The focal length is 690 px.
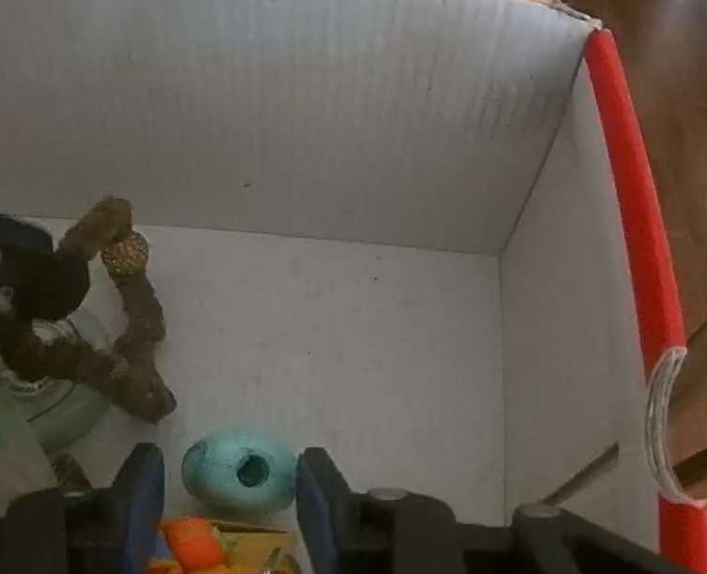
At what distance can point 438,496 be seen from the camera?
8.09 inches

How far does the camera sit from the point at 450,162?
21.2cm

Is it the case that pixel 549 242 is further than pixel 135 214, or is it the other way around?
pixel 135 214

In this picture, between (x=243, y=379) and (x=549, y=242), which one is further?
(x=243, y=379)

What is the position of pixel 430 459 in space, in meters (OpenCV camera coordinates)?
(0.025, 0.053, 0.211)

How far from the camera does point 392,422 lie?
21.6 centimetres

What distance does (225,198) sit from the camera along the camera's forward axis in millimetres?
231

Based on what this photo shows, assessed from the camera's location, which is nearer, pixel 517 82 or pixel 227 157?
pixel 517 82

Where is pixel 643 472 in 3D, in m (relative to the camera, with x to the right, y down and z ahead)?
(0.054, 0.033, 0.117)

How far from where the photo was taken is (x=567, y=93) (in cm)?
18.1

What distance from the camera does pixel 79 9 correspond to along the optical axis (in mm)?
168

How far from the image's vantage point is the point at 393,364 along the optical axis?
8.91 inches

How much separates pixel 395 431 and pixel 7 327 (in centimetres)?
13.3

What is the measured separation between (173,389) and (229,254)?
5.4cm

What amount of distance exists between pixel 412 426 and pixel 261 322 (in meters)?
0.06

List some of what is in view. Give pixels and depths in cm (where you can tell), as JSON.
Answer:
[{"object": "teal egg-shaped toy", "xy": [239, 473]}, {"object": "rope toy", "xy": [135, 318]}, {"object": "clear round container", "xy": [60, 394]}, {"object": "white corrugated box", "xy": [154, 84], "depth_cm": 19.0}]

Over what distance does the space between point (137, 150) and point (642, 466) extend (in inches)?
6.77

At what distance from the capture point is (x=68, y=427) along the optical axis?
0.606 feet
